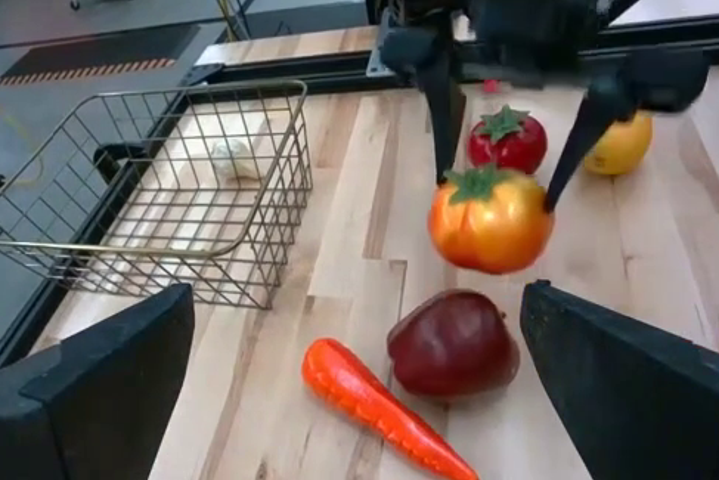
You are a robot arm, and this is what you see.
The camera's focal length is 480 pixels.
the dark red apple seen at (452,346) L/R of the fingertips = right
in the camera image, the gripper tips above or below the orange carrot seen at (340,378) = above
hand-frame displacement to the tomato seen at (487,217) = right: 96mm, then down: 45mm, then forward: 185mm
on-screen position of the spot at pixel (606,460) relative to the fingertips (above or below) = below
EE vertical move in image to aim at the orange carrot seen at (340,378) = down
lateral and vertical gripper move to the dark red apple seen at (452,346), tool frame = right: 76mm, then down: 125mm
